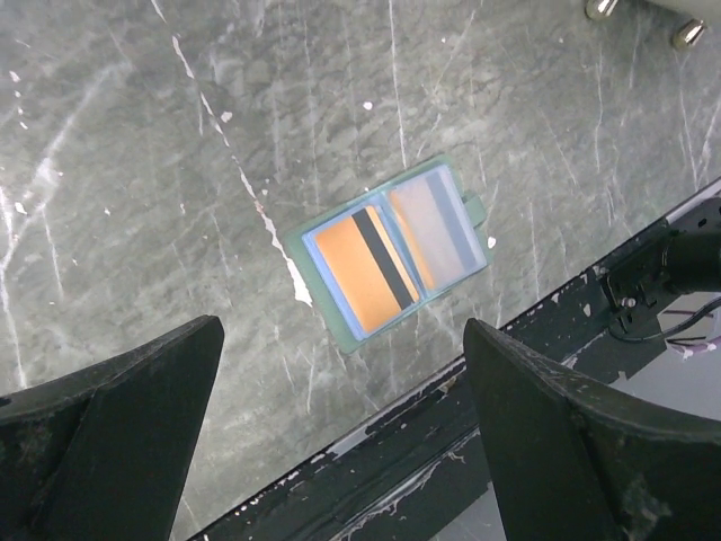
**how far away is the point at (418, 59) from the camera in this shot**
approx. 37.3 cm

**What's the camera depth reading for the point at (211, 44)?**
approx. 31.6 cm

**Distance from camera to the point at (122, 223) minus distance to the point at (568, 443): what is it?**
approx. 21.0 cm

**How far from the camera would you say the point at (34, 327) is?**
approx. 27.7 cm

**Okay, the point at (148, 103) versus the point at (559, 234): which one's closer to the camera?**
the point at (148, 103)

**How far would I have to move to get from the point at (418, 59) to the point at (559, 234) in a straight line?**
approx. 20.9 cm

